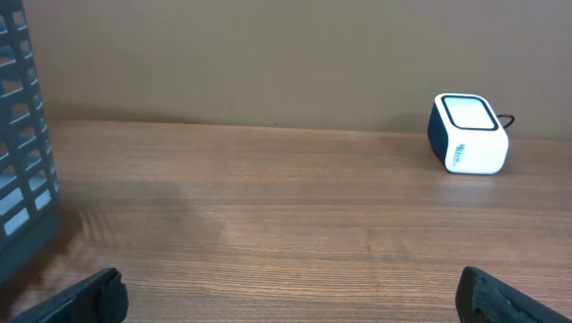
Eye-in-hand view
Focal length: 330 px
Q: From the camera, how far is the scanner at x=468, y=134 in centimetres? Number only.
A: 47.5
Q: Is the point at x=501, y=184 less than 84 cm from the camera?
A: Yes
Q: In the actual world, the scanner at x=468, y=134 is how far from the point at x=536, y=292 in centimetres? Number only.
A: 23.7
